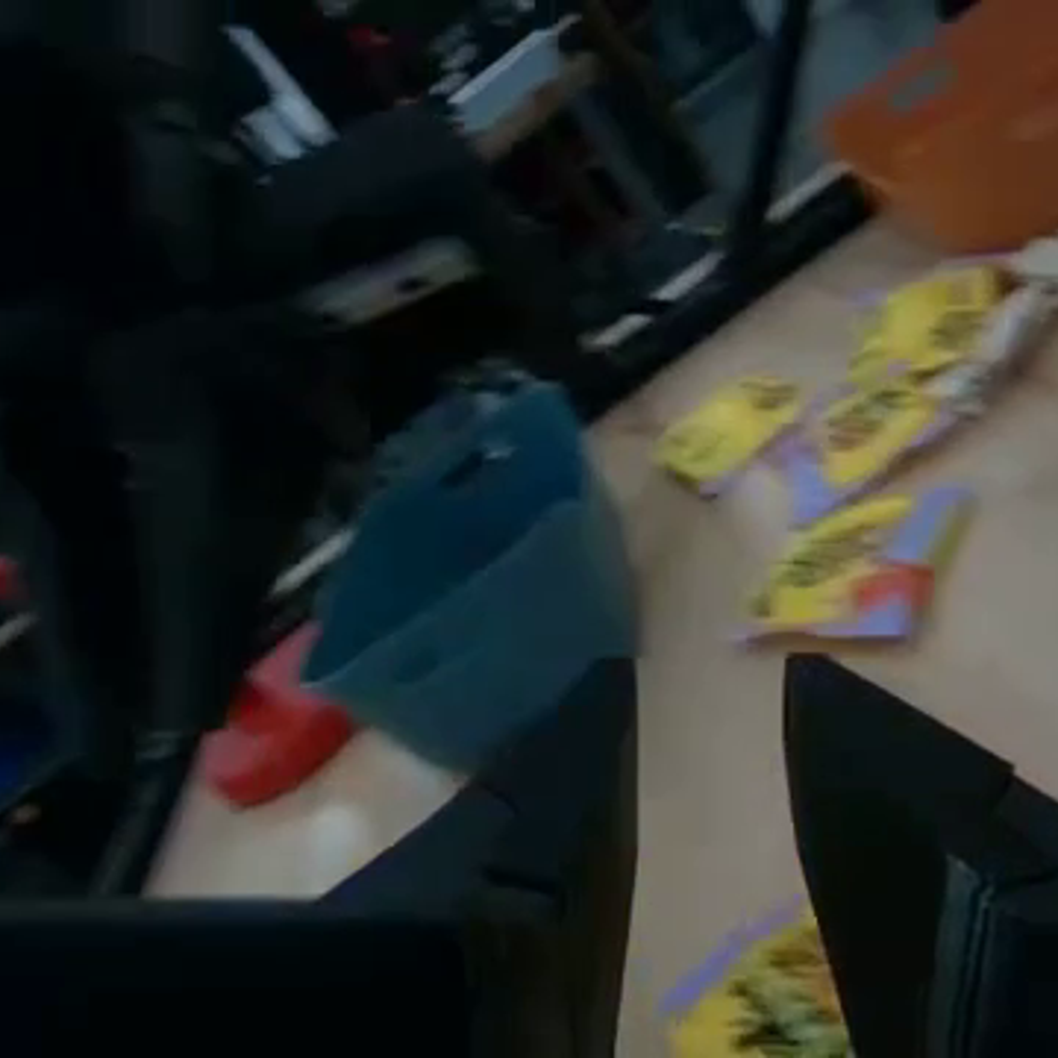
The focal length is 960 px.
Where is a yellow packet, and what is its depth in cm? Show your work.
Position in the image: (739, 421)
Edges: (676, 474), (784, 379)
Size in the image = √((784 − 676)² + (474 − 379)²) = 144 px
Actual size ≈ 8.1 cm
Distance = focal length × actual size ÷ size in the image = 960 × 8.1 ÷ 144 = 54.0 cm
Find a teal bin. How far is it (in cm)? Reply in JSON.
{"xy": [477, 603], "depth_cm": 36.7}
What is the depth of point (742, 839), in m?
0.295
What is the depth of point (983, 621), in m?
0.303
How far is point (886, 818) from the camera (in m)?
0.074
